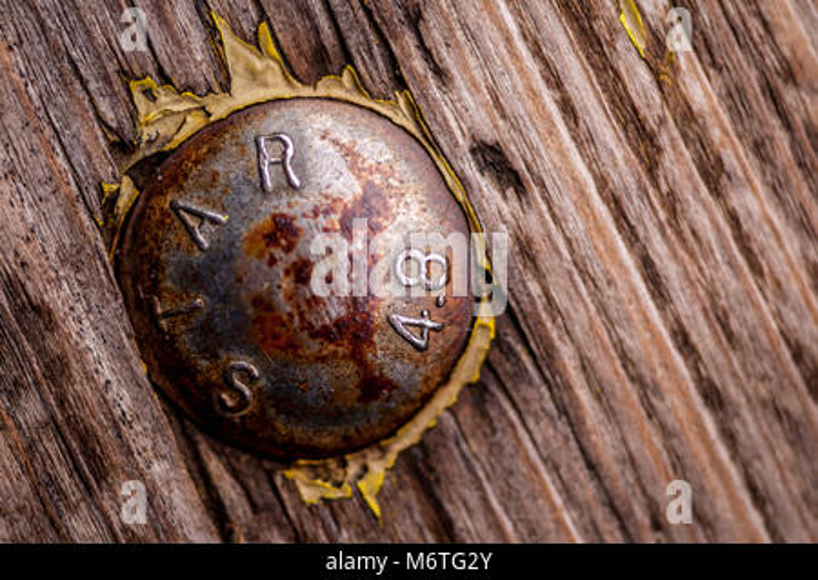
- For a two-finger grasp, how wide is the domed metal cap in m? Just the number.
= 0.022
